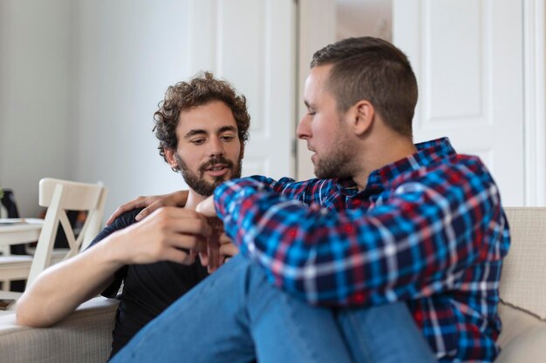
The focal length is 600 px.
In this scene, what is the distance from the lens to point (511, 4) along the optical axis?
2604 millimetres

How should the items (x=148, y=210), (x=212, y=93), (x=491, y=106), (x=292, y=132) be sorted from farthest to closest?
1. (x=292, y=132)
2. (x=491, y=106)
3. (x=212, y=93)
4. (x=148, y=210)

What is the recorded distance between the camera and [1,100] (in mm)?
4199

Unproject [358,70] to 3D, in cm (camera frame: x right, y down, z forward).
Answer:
(15, -20, 108)

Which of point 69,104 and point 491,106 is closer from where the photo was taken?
point 491,106

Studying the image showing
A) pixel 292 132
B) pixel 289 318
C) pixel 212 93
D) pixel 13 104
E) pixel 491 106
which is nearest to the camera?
pixel 289 318

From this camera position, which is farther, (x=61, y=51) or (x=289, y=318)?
(x=61, y=51)

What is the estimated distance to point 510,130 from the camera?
259 cm

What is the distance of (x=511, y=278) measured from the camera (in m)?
1.16

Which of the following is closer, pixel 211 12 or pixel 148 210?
pixel 148 210

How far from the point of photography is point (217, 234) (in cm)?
110

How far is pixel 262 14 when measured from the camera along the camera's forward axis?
129 inches

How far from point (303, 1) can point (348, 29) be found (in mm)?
3291

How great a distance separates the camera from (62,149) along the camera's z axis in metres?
4.67

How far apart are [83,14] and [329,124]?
4096mm

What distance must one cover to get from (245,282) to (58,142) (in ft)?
13.5

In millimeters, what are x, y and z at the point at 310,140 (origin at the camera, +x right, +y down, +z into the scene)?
(71, -79, 1154)

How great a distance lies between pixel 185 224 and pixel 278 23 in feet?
8.06

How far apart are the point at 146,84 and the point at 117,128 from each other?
0.44 metres

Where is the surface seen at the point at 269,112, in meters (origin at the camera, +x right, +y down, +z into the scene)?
(-0.02, -0.37, 3.26)

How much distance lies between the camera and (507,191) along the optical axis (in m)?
2.58

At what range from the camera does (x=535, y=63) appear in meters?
2.56

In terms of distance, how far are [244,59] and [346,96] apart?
2.30 metres
